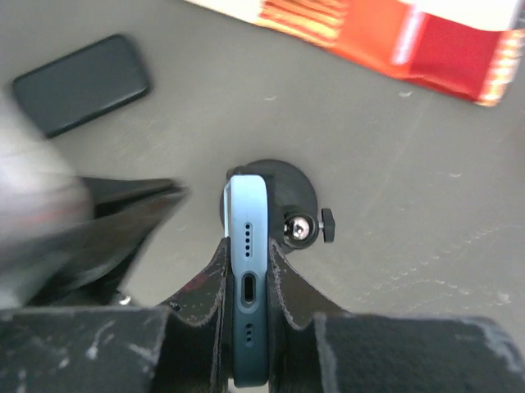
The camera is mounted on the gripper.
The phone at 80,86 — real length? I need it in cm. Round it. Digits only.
14

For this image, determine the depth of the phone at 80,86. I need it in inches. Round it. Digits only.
14

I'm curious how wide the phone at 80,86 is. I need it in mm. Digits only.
74

